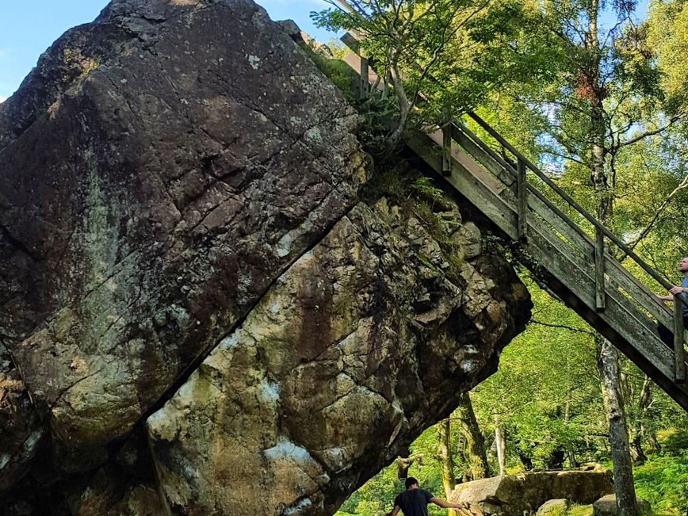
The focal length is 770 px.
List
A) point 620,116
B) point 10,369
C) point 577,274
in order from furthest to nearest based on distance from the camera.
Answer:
point 620,116 > point 577,274 > point 10,369

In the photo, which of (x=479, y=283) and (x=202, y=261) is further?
(x=479, y=283)

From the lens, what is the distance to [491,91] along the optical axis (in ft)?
49.3

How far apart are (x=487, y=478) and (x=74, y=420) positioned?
18.5m

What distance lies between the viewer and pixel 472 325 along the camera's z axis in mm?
14055

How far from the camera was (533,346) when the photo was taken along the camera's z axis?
29714mm

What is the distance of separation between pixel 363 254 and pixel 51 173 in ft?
16.5

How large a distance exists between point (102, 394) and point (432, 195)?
23.0ft

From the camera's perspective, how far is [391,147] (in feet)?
46.6

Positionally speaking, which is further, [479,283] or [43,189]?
[479,283]

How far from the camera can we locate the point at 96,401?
36.4ft

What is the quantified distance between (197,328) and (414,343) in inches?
147

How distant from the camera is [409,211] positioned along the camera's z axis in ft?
47.4

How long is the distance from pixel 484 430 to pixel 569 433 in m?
4.79

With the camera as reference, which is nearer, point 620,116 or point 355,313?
point 355,313

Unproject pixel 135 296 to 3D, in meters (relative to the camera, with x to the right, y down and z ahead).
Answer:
(-3.11, 0.58, 11.56)

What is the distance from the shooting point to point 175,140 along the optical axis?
12.2 meters

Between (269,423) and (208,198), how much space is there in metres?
3.62

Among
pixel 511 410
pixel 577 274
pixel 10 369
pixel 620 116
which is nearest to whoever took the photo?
pixel 10 369

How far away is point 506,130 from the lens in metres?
24.4

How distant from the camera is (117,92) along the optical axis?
12.2 metres

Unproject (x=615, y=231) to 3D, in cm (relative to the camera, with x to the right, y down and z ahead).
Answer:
(1061, -105, 3004)

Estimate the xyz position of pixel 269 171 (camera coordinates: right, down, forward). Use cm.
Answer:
(-121, -140, 1260)
